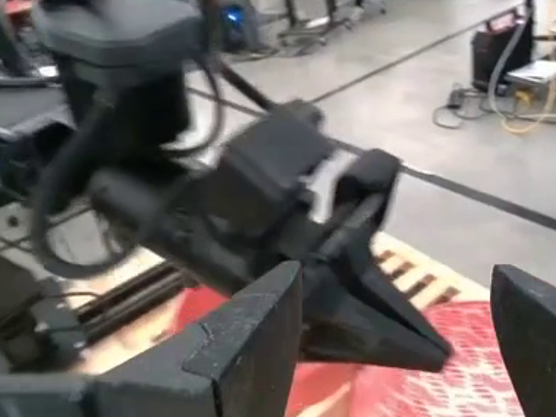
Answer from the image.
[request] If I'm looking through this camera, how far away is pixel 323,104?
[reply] The range from the camera to pixel 323,104 is 3.477 m.
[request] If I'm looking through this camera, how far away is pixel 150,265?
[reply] The range from the camera to pixel 150,265 is 0.841 m.
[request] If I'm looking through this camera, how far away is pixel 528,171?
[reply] The range from the camera to pixel 528,171 is 2.207 m.
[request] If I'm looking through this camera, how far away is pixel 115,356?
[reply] The range from the camera to pixel 115,356 is 0.691 m.
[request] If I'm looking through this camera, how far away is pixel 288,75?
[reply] The range from the camera to pixel 288,75 is 4.204 m.
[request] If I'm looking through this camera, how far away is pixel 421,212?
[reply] The range from the camera to pixel 421,212 is 2.155 m.
